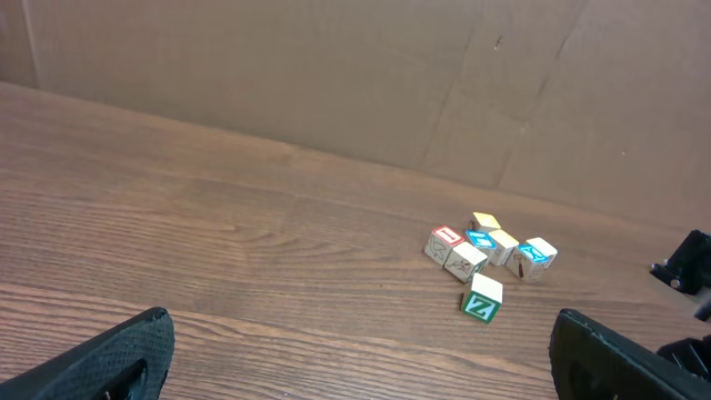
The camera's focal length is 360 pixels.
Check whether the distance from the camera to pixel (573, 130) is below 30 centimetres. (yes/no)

No

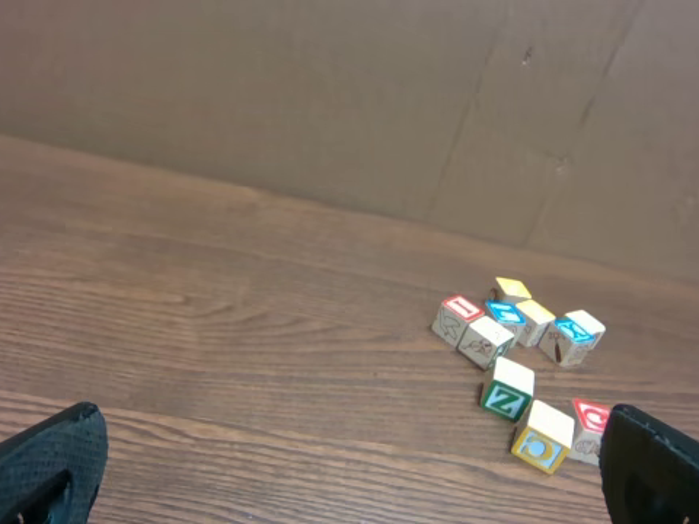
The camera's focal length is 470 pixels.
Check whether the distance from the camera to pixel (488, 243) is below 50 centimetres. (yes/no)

No

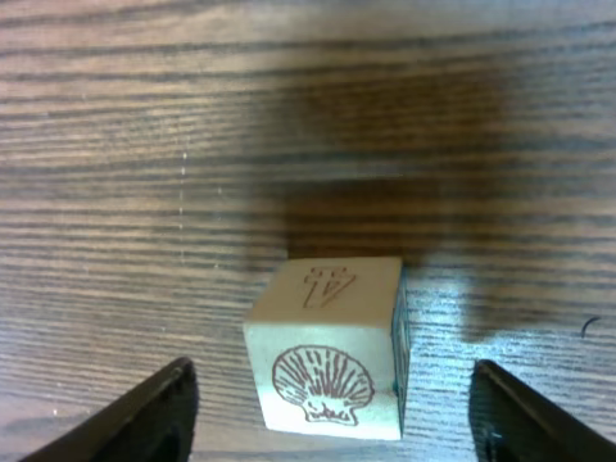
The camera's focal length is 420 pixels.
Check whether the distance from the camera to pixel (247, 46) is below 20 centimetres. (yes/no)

Yes

